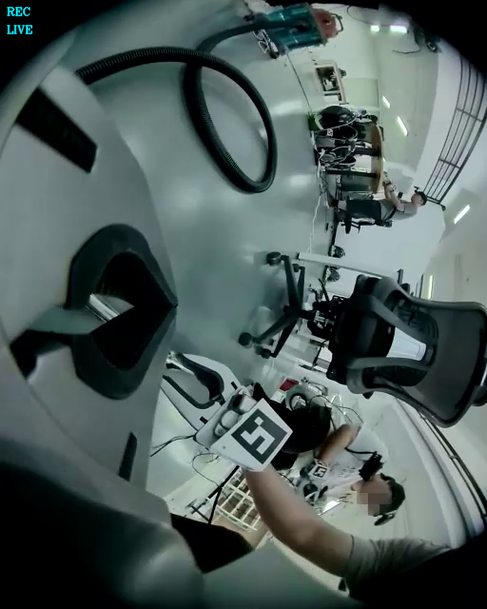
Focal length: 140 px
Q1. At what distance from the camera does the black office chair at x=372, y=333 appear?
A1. 41.0 centimetres

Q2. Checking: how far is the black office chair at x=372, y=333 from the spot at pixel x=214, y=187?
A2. 67.2 centimetres

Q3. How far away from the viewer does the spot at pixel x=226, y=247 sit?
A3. 41.7 centimetres

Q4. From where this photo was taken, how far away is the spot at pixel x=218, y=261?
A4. 40.4 centimetres

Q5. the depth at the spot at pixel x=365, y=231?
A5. 309.3 centimetres

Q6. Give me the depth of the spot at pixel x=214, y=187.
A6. 30.6 centimetres

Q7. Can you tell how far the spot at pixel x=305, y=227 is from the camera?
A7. 110.8 centimetres

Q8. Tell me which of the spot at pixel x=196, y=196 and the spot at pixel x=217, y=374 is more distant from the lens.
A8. the spot at pixel x=196, y=196

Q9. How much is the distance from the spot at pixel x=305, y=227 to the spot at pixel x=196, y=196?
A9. 112.3 centimetres

